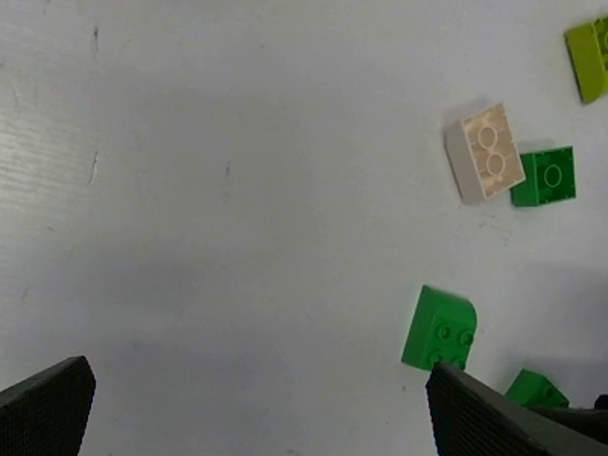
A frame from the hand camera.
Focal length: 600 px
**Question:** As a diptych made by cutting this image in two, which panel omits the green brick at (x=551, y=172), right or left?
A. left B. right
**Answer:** A

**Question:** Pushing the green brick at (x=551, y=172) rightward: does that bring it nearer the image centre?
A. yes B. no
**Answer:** B

